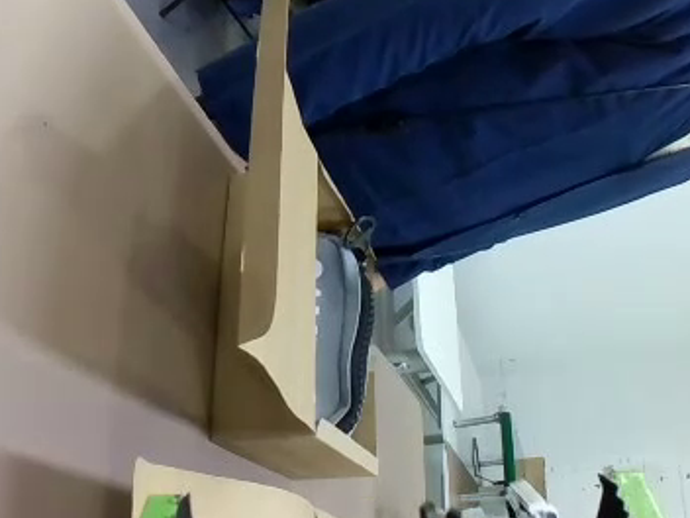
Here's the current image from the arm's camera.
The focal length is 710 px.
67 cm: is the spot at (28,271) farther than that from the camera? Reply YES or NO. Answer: NO
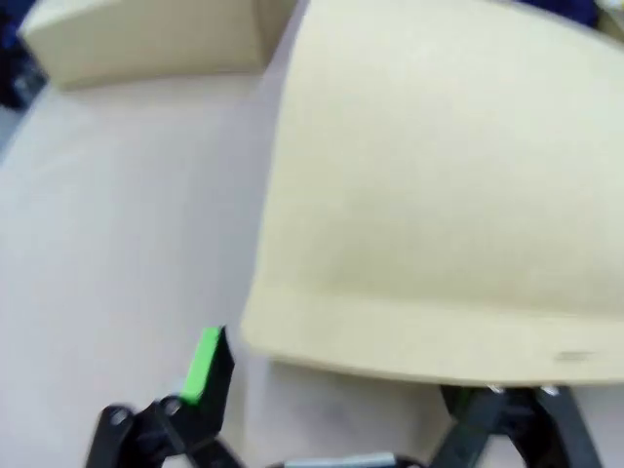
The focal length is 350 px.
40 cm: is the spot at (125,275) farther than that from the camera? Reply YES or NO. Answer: NO
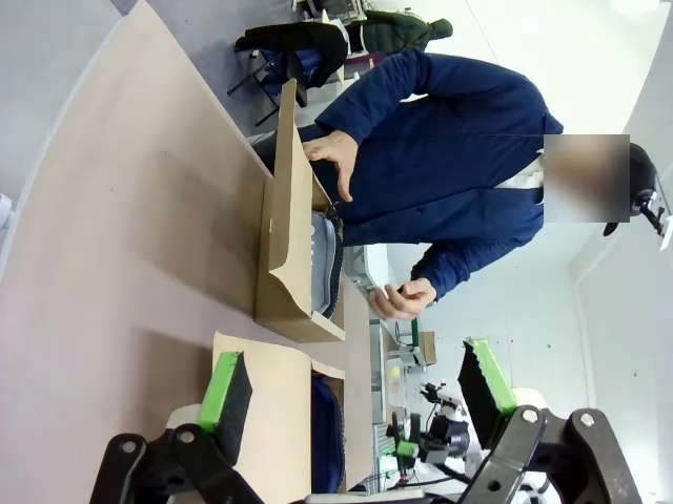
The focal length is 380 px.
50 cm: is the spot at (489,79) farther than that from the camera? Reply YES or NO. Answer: YES
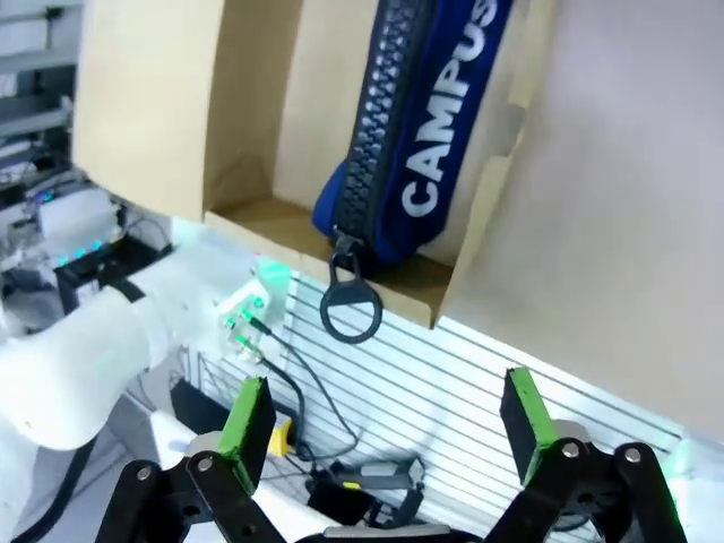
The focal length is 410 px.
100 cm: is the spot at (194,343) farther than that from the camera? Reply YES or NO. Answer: NO
